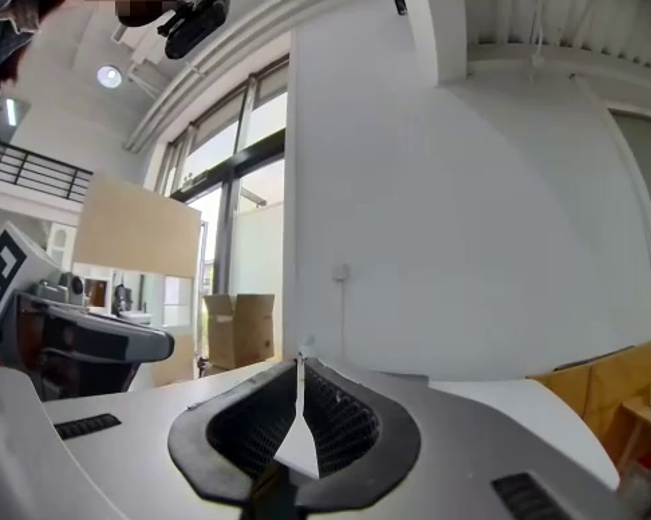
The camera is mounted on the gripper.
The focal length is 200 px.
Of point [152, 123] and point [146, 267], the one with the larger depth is point [152, 123].
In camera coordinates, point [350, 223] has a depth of 114.0 cm.
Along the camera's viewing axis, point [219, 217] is 202.1 cm out.
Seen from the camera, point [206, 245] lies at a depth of 234.5 cm.
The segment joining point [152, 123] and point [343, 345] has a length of 555.2 cm.
